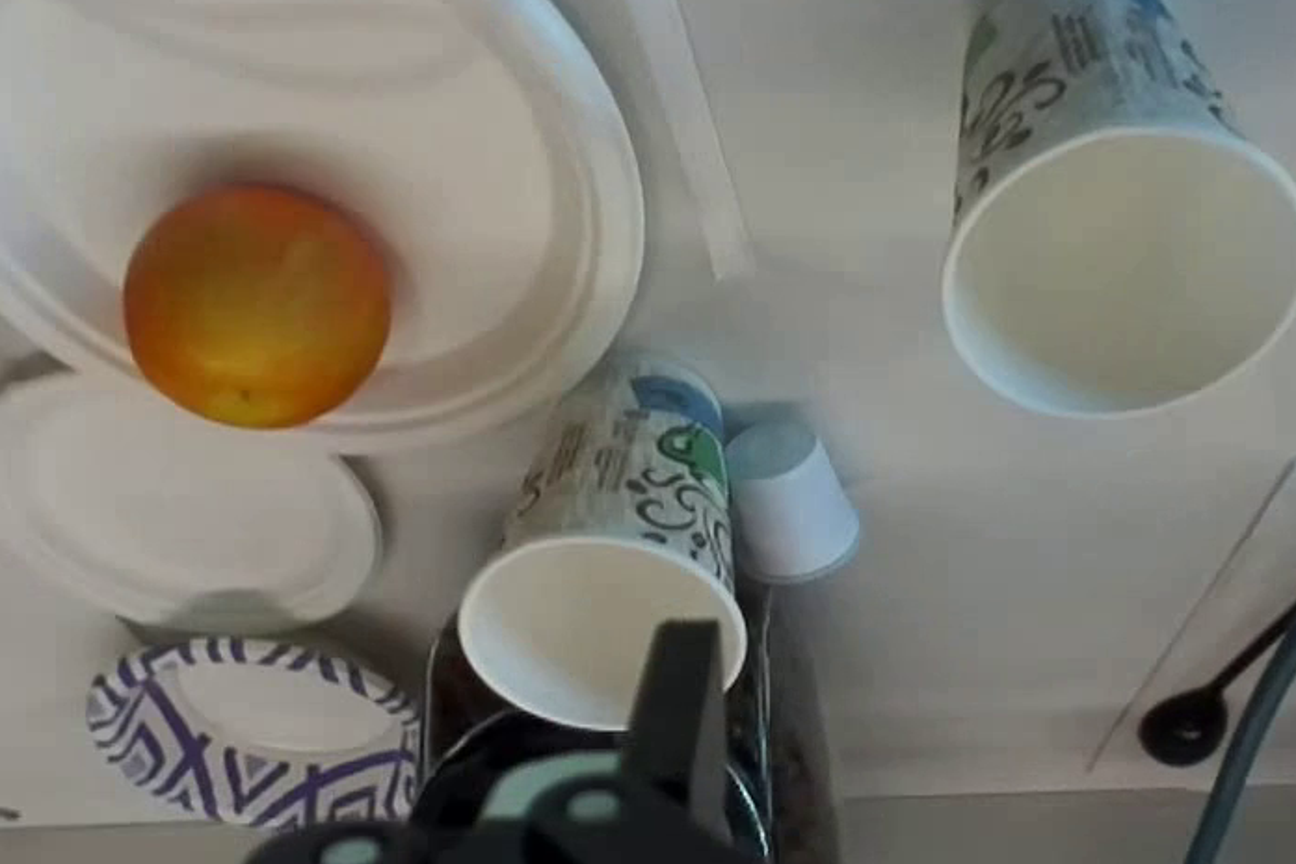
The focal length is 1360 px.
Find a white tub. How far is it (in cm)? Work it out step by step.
Position in the image: (793, 515)
Edges: (783, 419), (805, 583)
Size in pixels = sqrt((805 - 783)^2 + (583 - 419)^2) = 165 px
Physical size: about 6.5 cm
Distance = focal length * physical size / size in pixels = 1360 * 6.5 / 165 = 53.6 cm
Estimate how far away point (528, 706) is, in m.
0.437
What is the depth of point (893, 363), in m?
0.492
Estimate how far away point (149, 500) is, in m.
0.516
